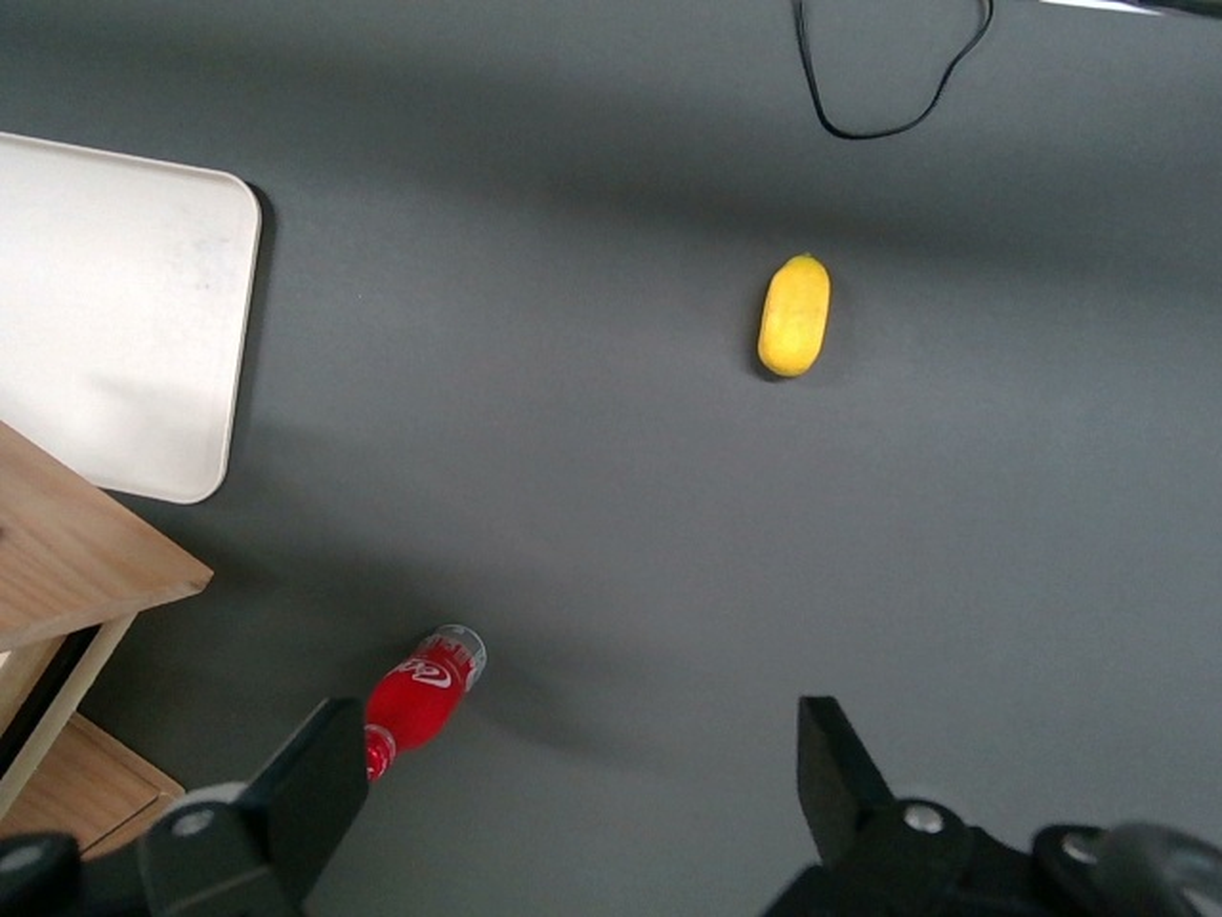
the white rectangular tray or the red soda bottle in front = the red soda bottle
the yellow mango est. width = 4.5 centimetres
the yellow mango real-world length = 8.9 centimetres
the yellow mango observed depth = 52.4 centimetres
